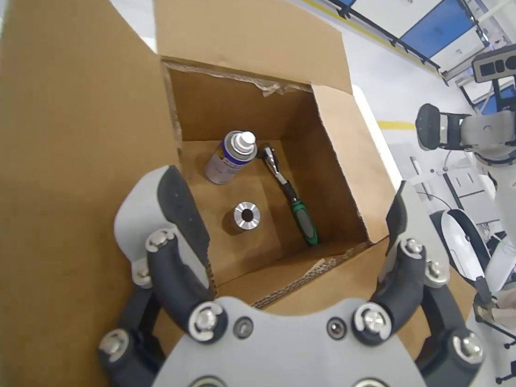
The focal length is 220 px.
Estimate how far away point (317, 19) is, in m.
0.343
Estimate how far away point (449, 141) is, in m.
0.281
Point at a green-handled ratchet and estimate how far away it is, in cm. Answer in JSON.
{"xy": [265, 152], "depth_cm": 39.6}
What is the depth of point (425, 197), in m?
2.232
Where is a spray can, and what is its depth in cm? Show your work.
Location: (236, 151)
Endpoints: (219, 145), (242, 167)
Size in pixels = √((242 − 219)² + (167 − 145)²) = 32 px
True size ≈ 4.1 cm
Distance = focal length × true size ÷ size in pixels = 220 × 4.1 ÷ 32 = 28.2 cm
